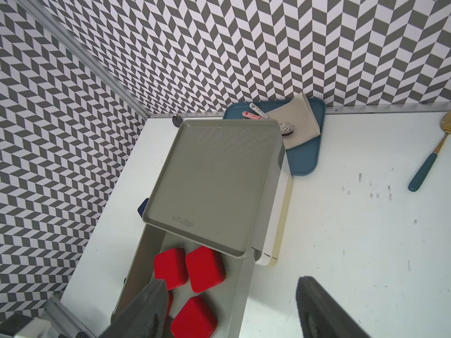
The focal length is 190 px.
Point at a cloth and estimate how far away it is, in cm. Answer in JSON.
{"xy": [294, 113], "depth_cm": 50.4}
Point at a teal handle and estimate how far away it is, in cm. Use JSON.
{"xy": [415, 184], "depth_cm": 36.0}
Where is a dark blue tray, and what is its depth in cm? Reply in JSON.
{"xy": [302, 155], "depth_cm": 47.6}
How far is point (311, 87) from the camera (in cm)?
47.7
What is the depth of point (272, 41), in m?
0.406
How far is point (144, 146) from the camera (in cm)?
75.5
